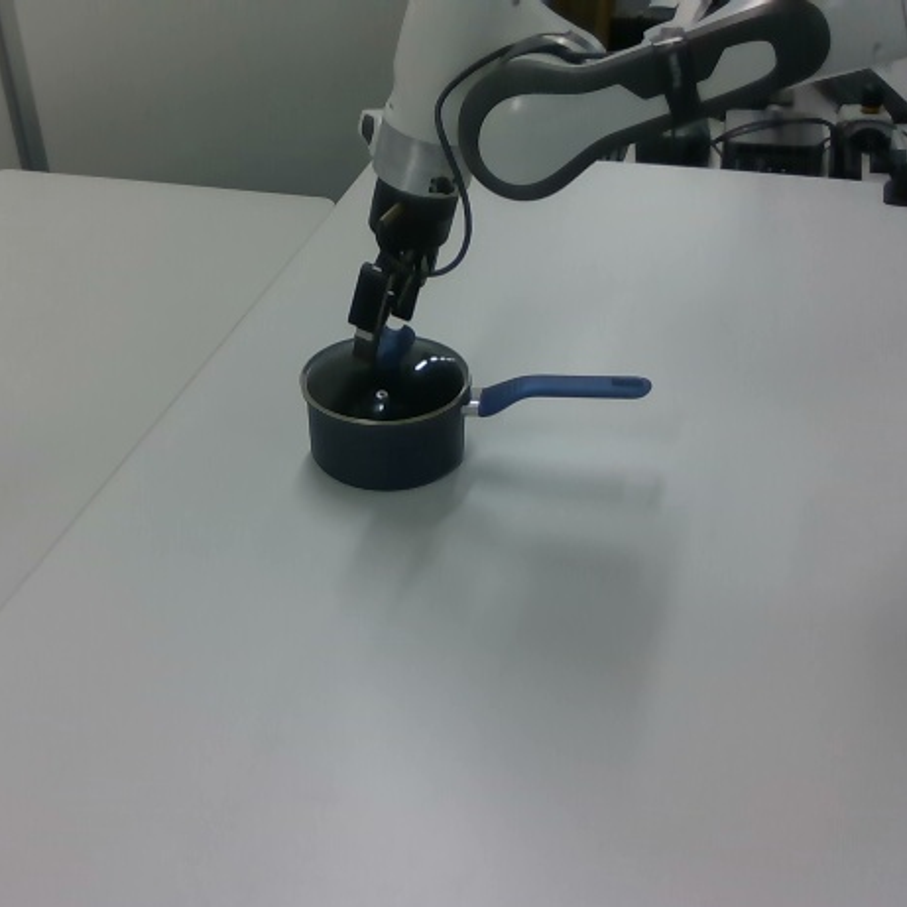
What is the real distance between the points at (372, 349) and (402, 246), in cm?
10.3
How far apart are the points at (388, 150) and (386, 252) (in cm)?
9.3
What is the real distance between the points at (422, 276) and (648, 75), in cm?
33.7
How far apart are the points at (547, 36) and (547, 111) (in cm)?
11.3
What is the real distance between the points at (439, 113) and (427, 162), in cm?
4.2
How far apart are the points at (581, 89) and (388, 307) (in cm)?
29.0
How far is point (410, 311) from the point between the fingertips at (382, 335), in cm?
4.5
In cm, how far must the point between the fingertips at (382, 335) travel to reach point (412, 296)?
5.1
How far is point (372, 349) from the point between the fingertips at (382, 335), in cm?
5.2
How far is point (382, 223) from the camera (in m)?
1.052
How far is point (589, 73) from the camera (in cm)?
85.4
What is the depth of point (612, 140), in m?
0.867
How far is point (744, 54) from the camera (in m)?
0.819
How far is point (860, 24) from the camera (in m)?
0.816
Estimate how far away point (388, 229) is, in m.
1.051
